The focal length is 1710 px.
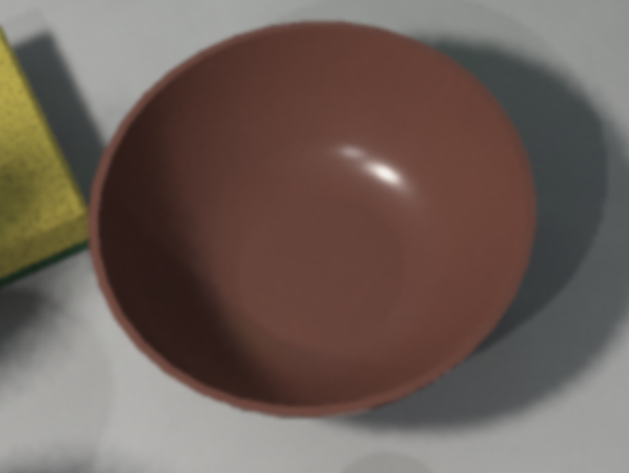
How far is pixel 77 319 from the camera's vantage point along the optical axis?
583mm

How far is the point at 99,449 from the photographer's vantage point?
1.839 ft

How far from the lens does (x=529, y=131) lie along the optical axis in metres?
0.603

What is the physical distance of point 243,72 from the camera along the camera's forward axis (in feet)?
1.902

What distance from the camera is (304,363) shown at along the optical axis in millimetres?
563
